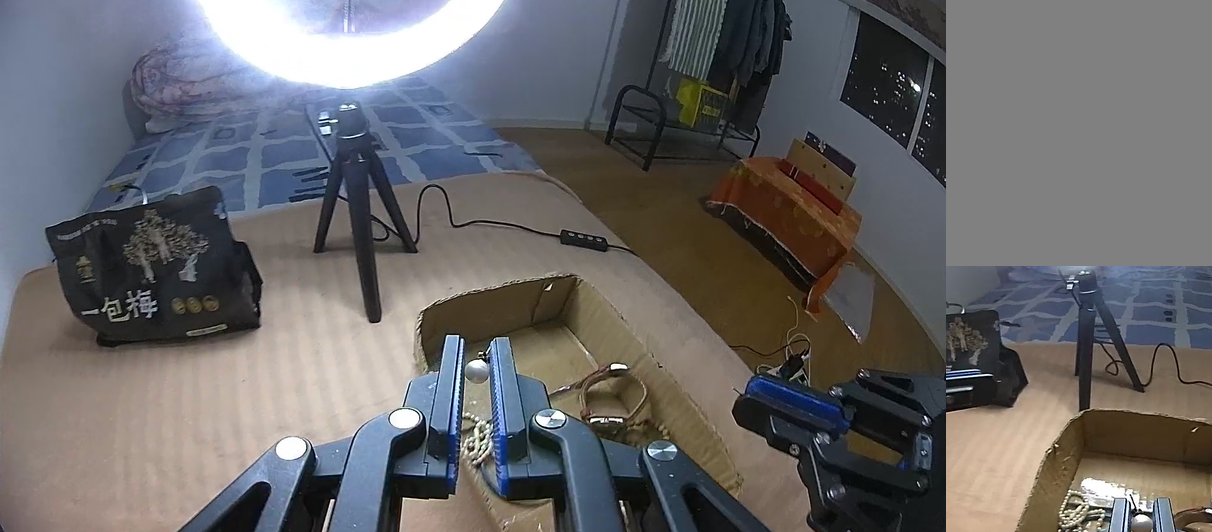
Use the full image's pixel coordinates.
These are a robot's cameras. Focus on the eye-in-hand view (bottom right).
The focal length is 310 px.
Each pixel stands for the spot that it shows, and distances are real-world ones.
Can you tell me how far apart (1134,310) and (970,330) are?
0.516 m

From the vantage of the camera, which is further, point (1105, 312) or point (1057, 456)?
point (1105, 312)

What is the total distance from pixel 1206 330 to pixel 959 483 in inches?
24.33

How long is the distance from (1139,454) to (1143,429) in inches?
1.38

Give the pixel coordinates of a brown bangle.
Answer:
(1206, 526)

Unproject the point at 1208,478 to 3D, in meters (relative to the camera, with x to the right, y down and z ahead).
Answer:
(0.141, 0.087, 0.315)

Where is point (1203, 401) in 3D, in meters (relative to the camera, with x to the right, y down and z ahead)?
(0.186, 0.003, 0.446)

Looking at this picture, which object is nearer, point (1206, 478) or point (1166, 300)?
point (1206, 478)

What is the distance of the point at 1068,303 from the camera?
2.938 ft

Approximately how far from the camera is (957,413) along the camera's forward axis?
1.580 ft

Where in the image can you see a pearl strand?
(1073,514)

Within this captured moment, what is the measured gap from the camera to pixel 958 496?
0.342 metres

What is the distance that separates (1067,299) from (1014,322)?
0.214 meters

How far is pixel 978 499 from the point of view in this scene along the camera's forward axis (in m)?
0.336

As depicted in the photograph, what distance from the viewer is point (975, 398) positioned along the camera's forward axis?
0.179m

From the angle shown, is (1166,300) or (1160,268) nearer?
(1166,300)

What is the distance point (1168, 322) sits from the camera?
74.4cm

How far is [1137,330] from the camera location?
2.322 feet

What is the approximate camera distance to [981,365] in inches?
17.91
